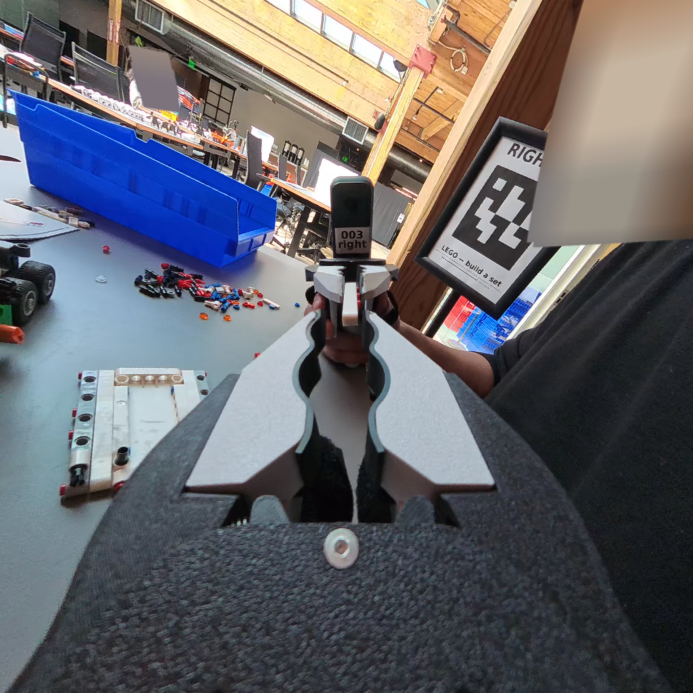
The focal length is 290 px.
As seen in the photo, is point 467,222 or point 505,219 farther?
point 467,222

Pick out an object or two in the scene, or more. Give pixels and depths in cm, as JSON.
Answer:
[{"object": "short white lego beam", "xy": [349, 304], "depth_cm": 16.8}, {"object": "blue bin", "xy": [142, 195], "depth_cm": 38.8}]

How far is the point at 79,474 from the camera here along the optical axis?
0.134 metres

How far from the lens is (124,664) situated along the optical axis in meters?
0.038

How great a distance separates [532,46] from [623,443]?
2.728ft

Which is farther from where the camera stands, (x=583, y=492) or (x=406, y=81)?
(x=406, y=81)

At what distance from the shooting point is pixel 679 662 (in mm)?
134

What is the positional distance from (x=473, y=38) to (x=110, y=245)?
203.74 inches

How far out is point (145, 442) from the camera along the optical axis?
170 millimetres

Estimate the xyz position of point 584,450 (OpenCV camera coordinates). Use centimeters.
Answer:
(17.7, 7.7, 21.6)

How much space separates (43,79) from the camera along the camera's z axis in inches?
76.38

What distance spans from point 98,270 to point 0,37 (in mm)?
5684

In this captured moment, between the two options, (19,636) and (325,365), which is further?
(325,365)

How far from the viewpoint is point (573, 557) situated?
5.2 cm

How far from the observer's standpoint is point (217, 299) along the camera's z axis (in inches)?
13.63

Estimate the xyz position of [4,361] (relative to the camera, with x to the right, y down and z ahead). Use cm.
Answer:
(-20.7, 0.9, 17.6)

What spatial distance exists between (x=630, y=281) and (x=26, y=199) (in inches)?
26.23

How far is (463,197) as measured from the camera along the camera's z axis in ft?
2.056
